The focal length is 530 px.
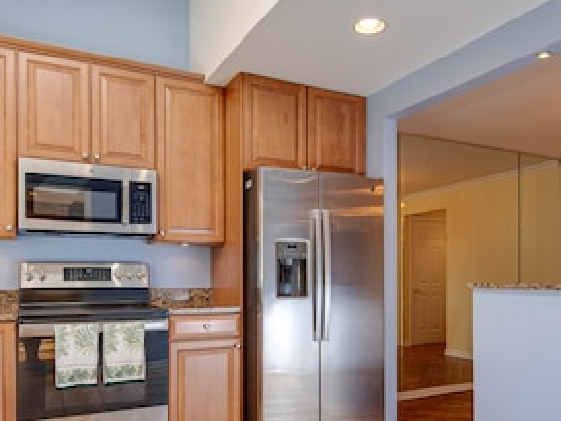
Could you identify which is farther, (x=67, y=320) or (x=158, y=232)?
(x=158, y=232)

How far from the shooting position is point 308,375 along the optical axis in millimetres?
3190

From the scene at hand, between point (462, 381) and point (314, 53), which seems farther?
point (462, 381)

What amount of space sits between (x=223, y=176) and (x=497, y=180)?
415 centimetres

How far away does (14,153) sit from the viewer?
3073 mm

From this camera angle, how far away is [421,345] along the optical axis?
25.2ft

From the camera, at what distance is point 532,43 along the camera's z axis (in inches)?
99.8

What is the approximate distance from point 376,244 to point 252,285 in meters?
0.89

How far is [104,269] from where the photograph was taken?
342cm

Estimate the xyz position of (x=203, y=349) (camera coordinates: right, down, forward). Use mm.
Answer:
(-465, 861, 3148)

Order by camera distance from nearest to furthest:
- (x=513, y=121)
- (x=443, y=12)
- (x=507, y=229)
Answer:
(x=443, y=12) < (x=513, y=121) < (x=507, y=229)

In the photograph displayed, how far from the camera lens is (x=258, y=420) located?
3.11 m

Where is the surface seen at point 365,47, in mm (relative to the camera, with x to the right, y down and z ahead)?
(472, -868, 2997)

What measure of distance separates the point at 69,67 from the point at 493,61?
237cm

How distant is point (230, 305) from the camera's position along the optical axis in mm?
3381

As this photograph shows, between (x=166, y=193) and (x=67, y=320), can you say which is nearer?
(x=67, y=320)

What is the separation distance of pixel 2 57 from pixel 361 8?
1984 millimetres

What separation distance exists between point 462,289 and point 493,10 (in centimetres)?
497

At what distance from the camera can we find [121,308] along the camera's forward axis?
308cm

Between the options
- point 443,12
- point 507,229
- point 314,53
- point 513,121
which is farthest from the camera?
point 507,229

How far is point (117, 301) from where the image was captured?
3.38 m

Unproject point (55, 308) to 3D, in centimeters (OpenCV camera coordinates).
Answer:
(-130, 59, 308)

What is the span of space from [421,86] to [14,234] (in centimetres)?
251
